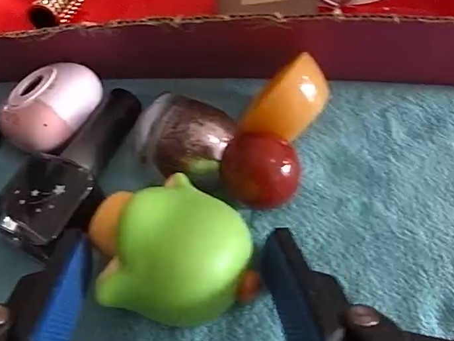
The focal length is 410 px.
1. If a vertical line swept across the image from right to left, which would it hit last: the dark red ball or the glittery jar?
The glittery jar.
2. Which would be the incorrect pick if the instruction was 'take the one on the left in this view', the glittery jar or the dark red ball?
The dark red ball.
